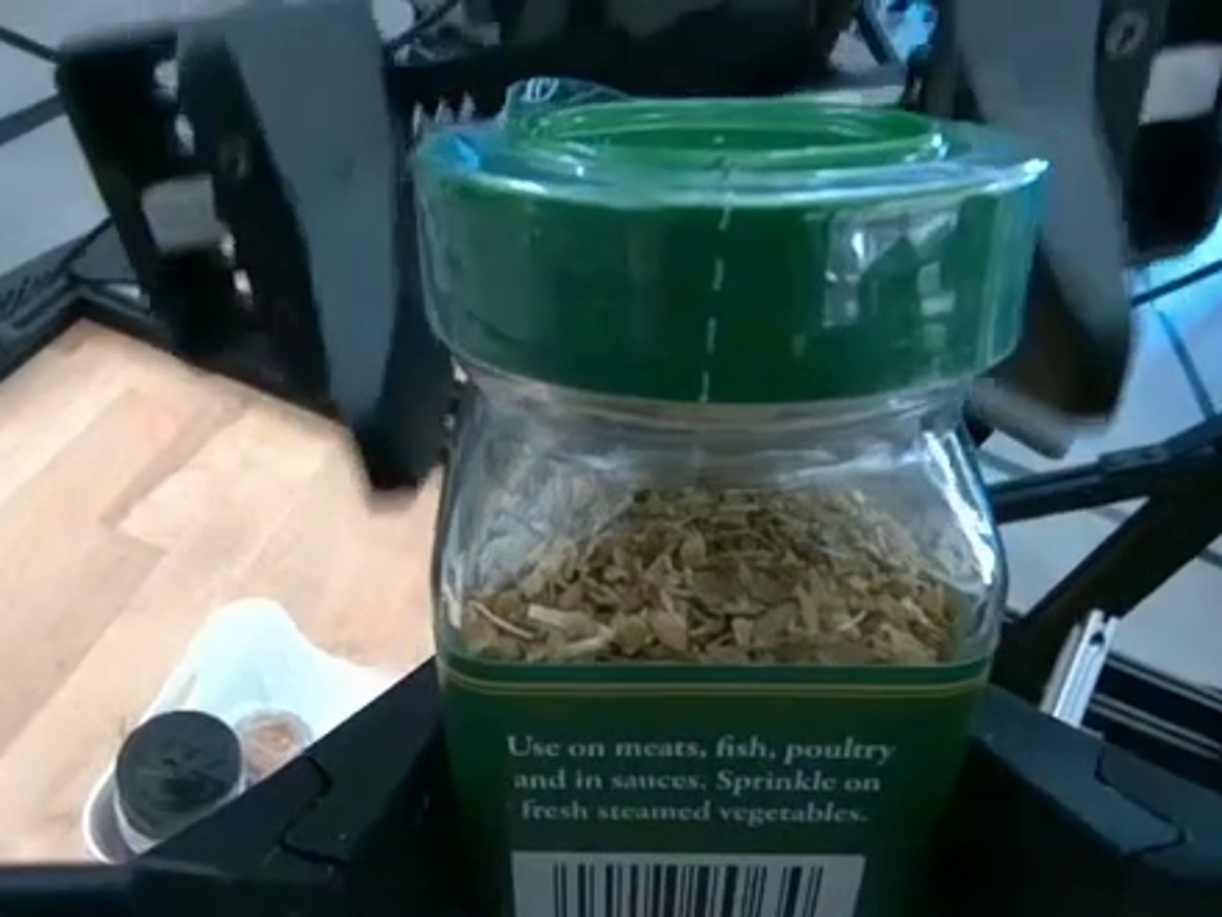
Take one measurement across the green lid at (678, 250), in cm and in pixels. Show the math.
Physical span ≈ 4.0 cm
Endpoints: (423, 250), (1031, 250)
Apparent span = 1031 - 423 = 608 px
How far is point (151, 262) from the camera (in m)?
0.15
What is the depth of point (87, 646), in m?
0.47
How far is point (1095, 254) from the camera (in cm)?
9.3
